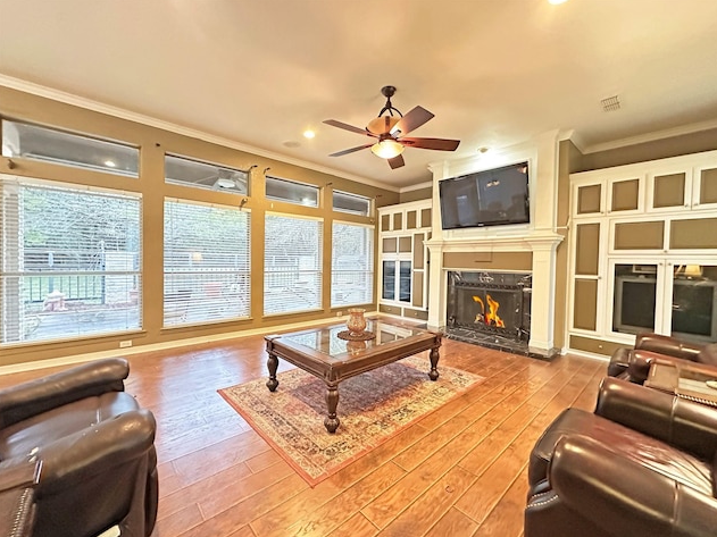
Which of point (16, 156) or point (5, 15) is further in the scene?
point (16, 156)

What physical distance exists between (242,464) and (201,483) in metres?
0.23

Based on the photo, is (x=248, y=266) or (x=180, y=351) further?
(x=248, y=266)

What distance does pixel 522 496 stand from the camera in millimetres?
1627

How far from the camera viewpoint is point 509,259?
4.50m

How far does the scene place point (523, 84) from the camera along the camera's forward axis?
295 cm

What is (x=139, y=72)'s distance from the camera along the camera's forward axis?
291 cm

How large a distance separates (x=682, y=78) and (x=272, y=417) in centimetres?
481

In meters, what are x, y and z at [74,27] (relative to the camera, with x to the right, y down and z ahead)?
(-2.25, -1.91, 2.37)

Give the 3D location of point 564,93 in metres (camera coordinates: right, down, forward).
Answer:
(2.14, -1.82, 3.08)

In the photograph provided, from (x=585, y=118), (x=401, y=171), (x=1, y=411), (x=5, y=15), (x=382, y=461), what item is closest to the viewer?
(x=1, y=411)

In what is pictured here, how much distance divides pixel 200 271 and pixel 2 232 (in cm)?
194

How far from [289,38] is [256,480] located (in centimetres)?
315

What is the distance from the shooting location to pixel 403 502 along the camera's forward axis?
1572mm

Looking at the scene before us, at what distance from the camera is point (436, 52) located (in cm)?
250

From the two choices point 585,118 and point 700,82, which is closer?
point 700,82

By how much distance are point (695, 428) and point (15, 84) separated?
19.6ft

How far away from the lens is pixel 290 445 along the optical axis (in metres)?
2.03

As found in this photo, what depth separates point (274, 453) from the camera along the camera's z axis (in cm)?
196

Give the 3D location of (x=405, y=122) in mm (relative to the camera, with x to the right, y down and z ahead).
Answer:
(434, -1361, 2755)

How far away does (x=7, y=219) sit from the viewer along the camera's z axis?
3159 millimetres

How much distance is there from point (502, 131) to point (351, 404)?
12.7 feet

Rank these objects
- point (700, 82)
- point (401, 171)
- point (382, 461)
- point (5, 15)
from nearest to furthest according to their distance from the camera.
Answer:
point (382, 461)
point (5, 15)
point (700, 82)
point (401, 171)
